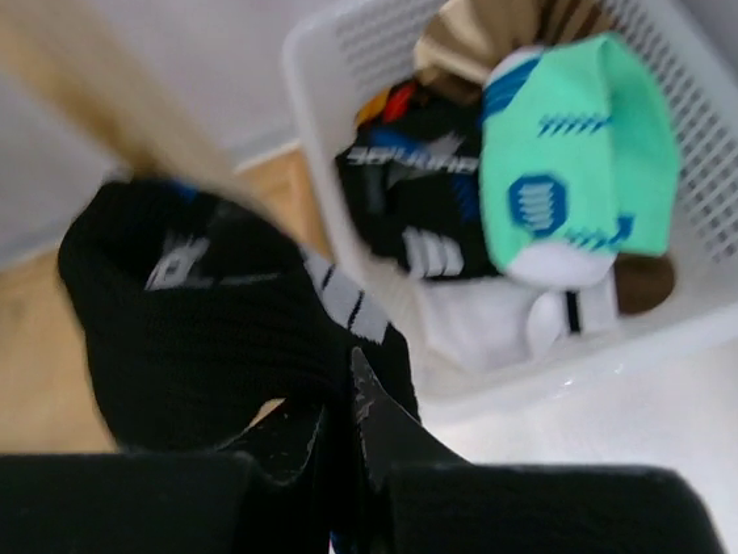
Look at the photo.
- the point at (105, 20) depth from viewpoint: 40 centimeters.
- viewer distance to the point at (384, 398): 10 centimeters.
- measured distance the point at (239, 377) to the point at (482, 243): 28 centimeters.
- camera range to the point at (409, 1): 43 centimeters.
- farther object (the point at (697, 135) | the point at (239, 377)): The point at (697, 135).
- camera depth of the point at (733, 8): 35 centimeters.
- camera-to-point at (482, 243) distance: 38 centimeters.
